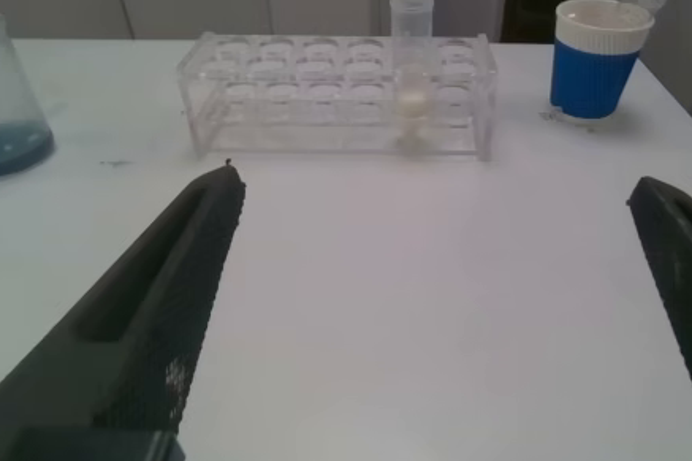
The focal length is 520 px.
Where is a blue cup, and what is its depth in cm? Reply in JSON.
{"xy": [581, 87], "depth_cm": 43.8}
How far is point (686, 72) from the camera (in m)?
1.526
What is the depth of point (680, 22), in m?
1.454
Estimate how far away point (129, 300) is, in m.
0.086
